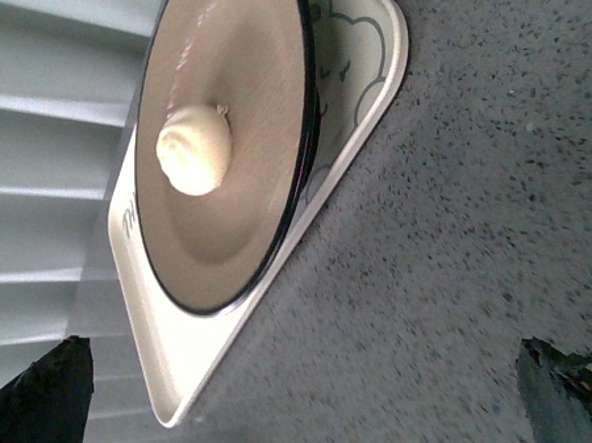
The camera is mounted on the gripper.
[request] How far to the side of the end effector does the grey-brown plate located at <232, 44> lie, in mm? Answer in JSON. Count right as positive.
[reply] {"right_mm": -19}
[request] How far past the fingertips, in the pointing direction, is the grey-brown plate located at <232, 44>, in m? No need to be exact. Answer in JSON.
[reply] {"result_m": 0.25}
